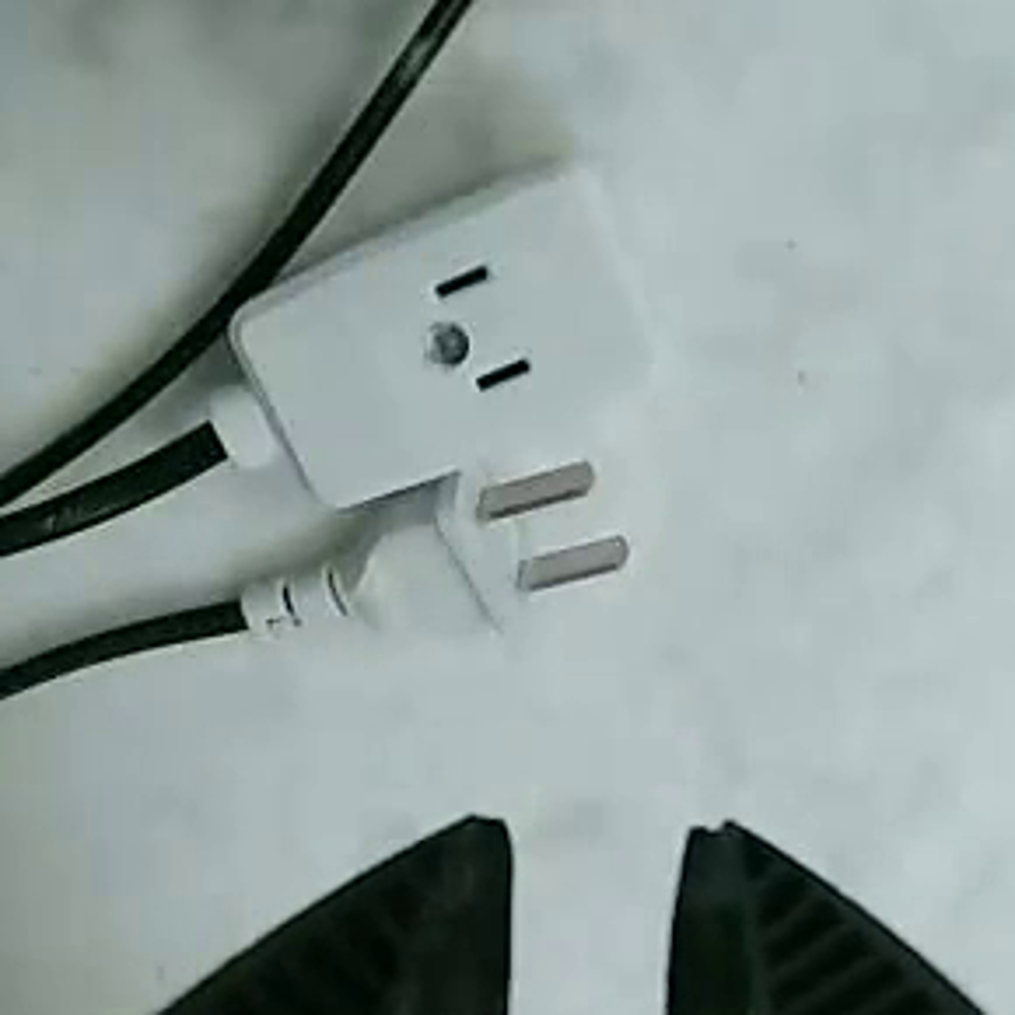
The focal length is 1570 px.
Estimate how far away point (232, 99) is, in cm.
20.1
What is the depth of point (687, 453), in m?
0.217
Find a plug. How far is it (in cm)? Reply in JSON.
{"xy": [421, 355], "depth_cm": 19.3}
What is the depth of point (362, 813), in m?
0.233
